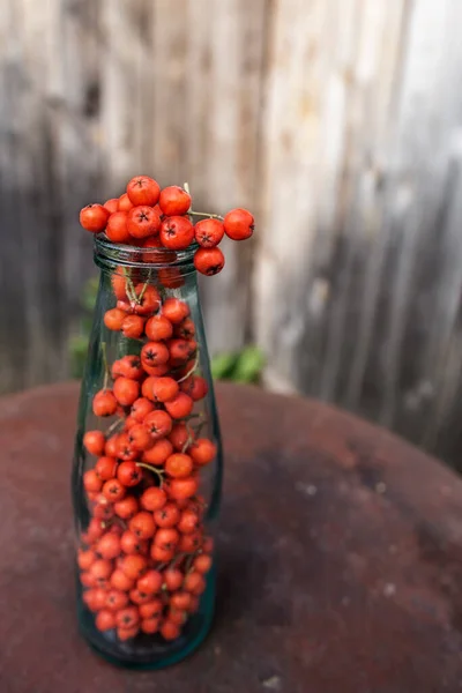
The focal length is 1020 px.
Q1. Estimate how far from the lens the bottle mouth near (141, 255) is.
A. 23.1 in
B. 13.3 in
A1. B. 13.3 in

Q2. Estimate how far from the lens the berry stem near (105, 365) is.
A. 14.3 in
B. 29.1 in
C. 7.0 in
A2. A. 14.3 in

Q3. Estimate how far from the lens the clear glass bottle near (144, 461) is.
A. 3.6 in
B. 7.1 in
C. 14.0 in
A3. C. 14.0 in

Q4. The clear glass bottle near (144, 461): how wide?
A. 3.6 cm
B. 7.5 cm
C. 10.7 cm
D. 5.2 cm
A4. D. 5.2 cm

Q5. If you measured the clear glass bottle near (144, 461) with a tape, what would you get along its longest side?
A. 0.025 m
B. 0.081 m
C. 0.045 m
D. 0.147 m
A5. D. 0.147 m

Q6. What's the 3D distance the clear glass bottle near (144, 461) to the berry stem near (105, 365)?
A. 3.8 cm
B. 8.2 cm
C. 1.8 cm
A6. A. 3.8 cm

